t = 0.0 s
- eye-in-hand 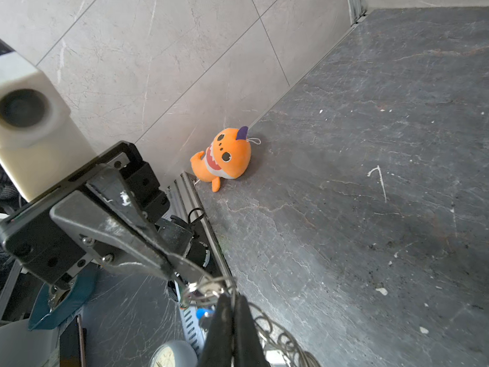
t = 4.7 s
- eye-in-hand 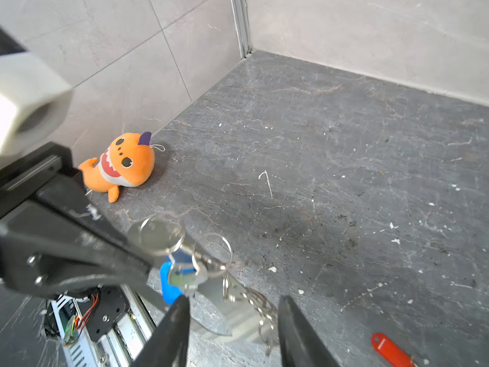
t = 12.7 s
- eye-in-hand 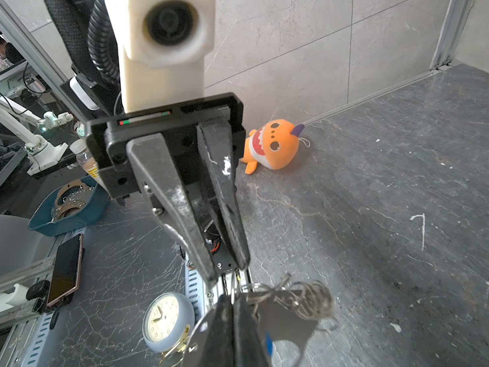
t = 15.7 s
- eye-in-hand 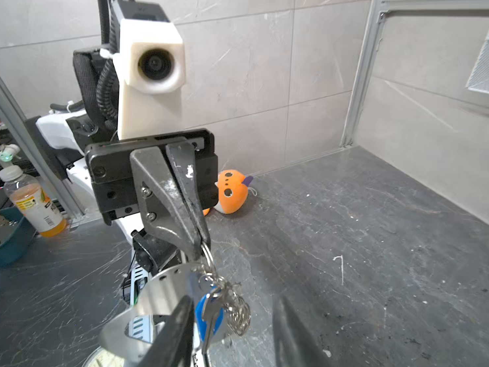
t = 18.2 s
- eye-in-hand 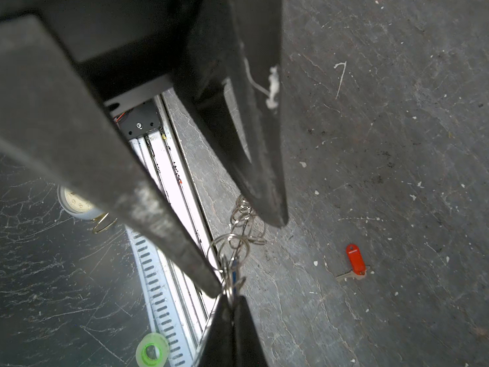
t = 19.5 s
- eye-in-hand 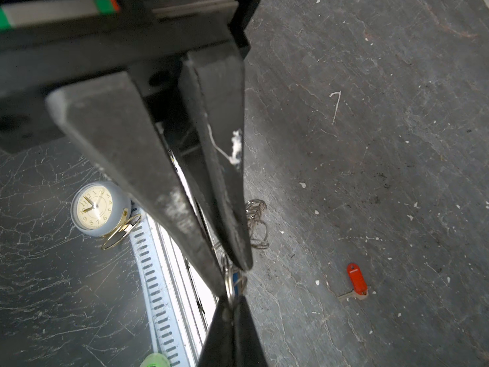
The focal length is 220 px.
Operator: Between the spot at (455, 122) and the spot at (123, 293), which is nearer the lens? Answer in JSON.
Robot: {"value": "spot at (123, 293)"}
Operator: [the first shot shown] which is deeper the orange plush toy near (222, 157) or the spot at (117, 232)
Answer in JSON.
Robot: {"value": "orange plush toy near (222, 157)"}
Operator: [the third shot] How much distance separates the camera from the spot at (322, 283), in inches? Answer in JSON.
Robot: {"value_in": 15.3}
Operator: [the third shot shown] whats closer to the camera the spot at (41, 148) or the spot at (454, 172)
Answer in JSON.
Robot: {"value": "spot at (454, 172)"}
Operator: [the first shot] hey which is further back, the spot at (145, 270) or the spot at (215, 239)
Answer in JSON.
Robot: {"value": "spot at (215, 239)"}
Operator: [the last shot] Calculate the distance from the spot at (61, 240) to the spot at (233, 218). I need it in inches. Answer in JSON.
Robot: {"value_in": 17.7}
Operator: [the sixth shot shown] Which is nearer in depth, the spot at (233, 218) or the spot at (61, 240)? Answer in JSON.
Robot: {"value": "spot at (233, 218)"}
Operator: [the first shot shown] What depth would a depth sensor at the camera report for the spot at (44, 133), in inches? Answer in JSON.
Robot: {"value_in": 4.6}
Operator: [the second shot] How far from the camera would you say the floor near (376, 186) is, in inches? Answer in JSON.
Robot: {"value_in": 16.5}
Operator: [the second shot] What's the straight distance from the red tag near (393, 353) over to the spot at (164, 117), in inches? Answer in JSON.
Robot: {"value_in": 29.7}
